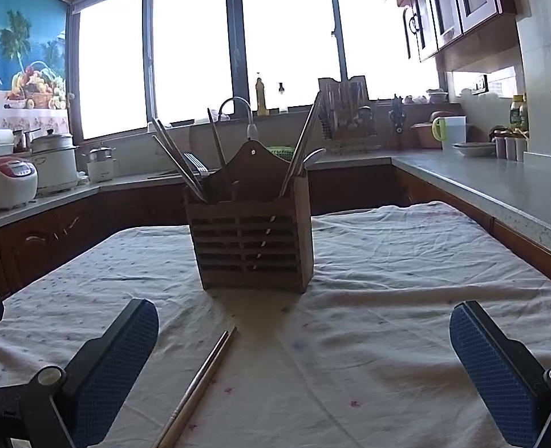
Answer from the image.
Relative to the camera, the point at (329, 20) sits at a depth of 195.0 cm.
The estimated depth of the point at (40, 65) from the camera is 184.0 cm.
From the camera, the point at (499, 0) is more distant than the point at (209, 404) by 45.0 cm.
From the lens, the point at (137, 50) is about 214.0 cm away.
Along the camera's viewing axis, the point at (311, 406) is 22.7 cm out.
The point at (40, 65) lies at a distance from the point at (499, 0) of about 257.8 cm.
From the lens, the point at (272, 293) is about 42.2 cm away.
Measured in 3D, the distance from the point at (311, 406) to the point at (137, 50) is 254.8 cm.
